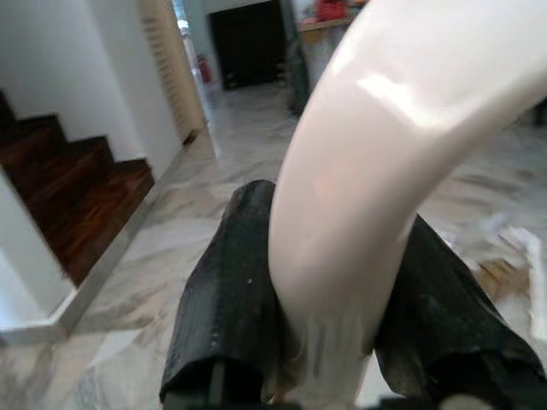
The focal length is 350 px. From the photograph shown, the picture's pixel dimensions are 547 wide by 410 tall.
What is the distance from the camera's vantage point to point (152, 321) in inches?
45.27

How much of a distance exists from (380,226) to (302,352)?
0.090 ft

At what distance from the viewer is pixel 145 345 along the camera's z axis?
106.7 centimetres

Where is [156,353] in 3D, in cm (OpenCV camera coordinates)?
(-35.2, 46.9, 103.5)

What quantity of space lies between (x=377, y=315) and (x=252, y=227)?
2.8 cm

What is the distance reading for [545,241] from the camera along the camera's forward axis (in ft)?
3.788

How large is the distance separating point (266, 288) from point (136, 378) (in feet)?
3.654

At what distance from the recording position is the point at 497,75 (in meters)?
0.050

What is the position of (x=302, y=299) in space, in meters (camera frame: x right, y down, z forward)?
(0.005, 0.017, 0.057)

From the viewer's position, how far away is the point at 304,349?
0.210 feet

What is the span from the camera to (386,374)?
0.228 ft

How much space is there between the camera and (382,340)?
6.8 centimetres

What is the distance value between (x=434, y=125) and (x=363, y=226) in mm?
20

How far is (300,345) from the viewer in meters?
0.063

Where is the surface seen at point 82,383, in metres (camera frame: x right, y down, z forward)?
(-0.550, 0.537, 0.988)

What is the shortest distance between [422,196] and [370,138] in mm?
15

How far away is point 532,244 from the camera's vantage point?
1.100m
